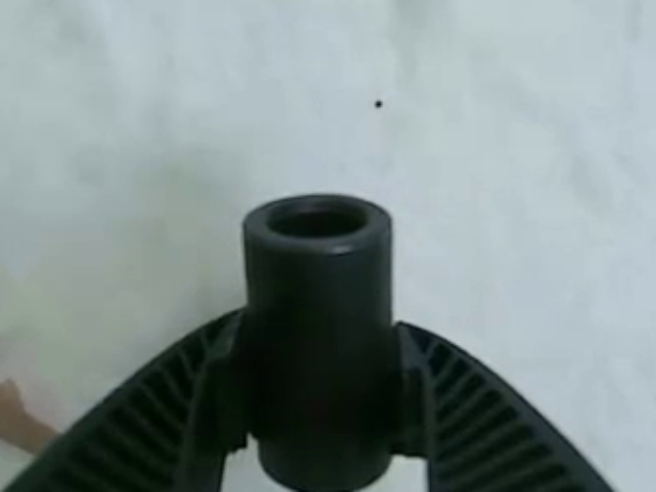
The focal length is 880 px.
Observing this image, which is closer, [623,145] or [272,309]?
[272,309]

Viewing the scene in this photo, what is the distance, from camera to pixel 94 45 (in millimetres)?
146

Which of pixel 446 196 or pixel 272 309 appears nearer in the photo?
pixel 272 309

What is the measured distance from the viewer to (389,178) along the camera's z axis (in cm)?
15.2

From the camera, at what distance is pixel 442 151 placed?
15.3cm

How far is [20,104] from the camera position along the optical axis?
0.146m

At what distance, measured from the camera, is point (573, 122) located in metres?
0.154

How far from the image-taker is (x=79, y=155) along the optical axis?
0.484 ft

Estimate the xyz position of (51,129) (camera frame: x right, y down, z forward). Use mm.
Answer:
(-46, -19, 147)

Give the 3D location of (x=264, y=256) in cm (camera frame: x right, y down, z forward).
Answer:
(-0.8, 0.1, 11.6)

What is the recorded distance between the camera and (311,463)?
124mm

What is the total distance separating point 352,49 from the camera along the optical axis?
0.490 ft

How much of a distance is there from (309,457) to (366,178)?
0.051m

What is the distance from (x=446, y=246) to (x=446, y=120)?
0.022 meters

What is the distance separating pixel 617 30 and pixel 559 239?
0.038 m

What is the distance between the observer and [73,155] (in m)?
0.147

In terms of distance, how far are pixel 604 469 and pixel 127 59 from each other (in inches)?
4.38

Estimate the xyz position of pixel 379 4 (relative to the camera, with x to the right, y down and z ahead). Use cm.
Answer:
(0.9, -4.1, 14.9)

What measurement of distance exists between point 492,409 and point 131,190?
7.3 centimetres
